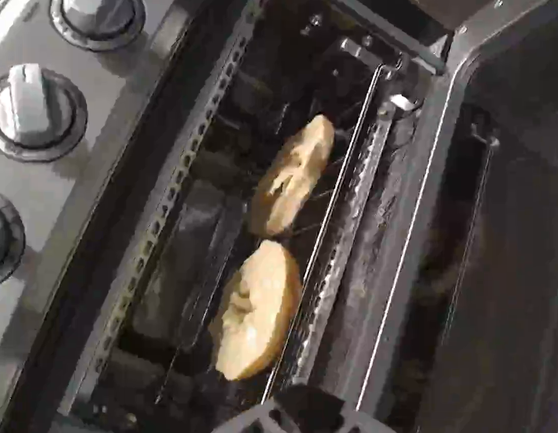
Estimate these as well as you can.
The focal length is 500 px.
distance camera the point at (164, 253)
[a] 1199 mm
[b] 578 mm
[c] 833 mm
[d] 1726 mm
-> [b]
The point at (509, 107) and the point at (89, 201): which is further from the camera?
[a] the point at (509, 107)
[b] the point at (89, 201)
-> [a]
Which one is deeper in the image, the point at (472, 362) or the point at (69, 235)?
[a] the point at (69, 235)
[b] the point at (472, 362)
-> [b]
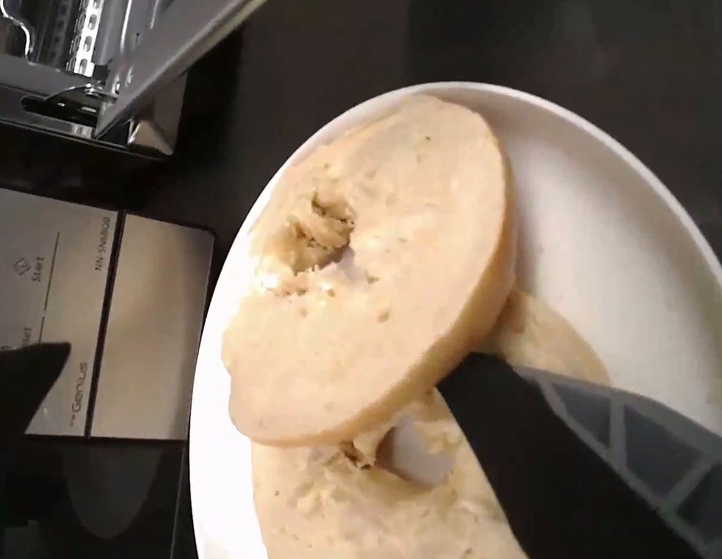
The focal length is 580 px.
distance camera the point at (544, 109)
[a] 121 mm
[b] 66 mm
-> [a]
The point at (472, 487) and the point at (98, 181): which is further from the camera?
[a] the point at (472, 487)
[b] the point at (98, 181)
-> [b]
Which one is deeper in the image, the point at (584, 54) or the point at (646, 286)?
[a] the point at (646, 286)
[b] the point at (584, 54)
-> [b]
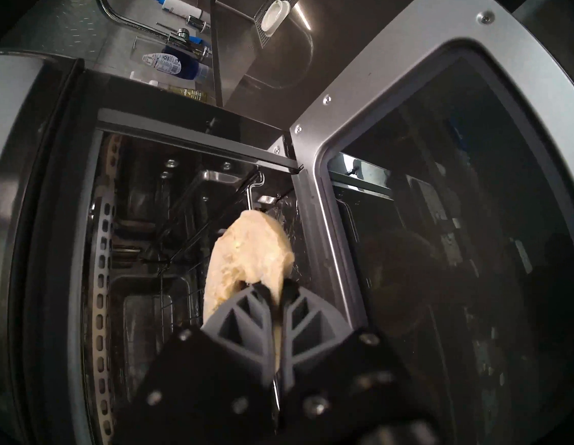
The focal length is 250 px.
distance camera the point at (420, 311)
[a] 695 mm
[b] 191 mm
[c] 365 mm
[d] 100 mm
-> [b]
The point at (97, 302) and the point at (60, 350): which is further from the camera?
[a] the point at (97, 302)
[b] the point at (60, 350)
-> [a]
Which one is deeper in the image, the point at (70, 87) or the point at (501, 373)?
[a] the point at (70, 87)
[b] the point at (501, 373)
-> [b]
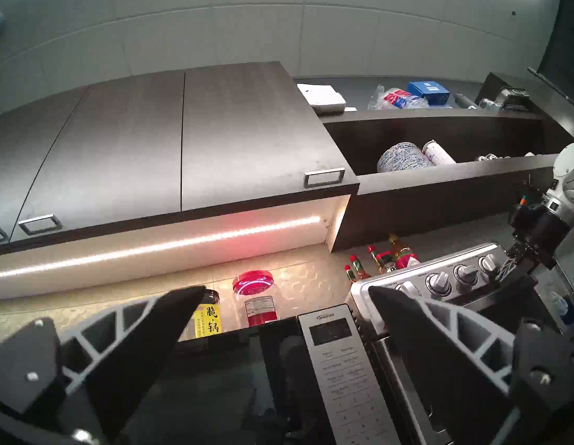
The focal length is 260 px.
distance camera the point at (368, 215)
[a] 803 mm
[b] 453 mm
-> [a]
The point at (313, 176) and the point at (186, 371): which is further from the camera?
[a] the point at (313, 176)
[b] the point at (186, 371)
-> [a]
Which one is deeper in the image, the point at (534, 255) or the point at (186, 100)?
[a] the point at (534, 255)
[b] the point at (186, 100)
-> [b]
